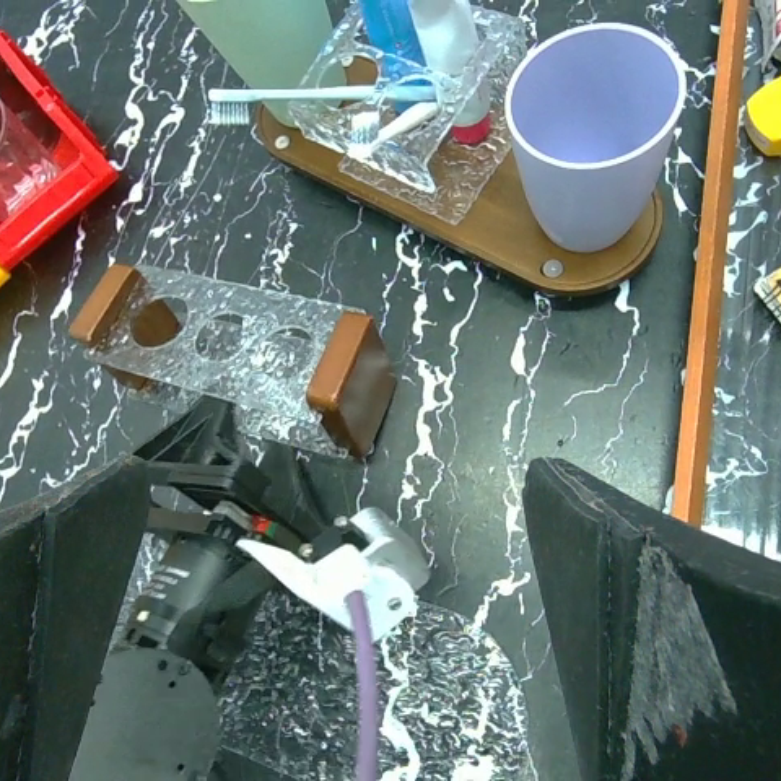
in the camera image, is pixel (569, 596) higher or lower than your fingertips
lower
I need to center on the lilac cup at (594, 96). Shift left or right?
right
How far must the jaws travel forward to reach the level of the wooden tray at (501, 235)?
approx. 24.6 centimeters
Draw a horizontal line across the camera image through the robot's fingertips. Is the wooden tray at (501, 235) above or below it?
above
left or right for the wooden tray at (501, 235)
right
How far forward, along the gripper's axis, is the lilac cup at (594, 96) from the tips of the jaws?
approx. 24.2 centimeters
